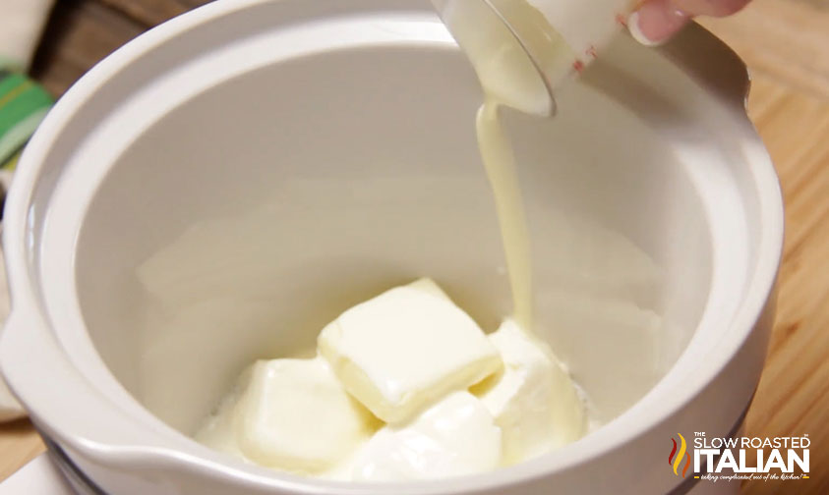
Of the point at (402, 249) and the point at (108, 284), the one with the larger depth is the point at (402, 249).
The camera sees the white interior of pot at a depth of 48.7 cm.
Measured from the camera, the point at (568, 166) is 45.2 cm away.
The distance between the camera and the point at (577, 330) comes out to 48.4 cm.
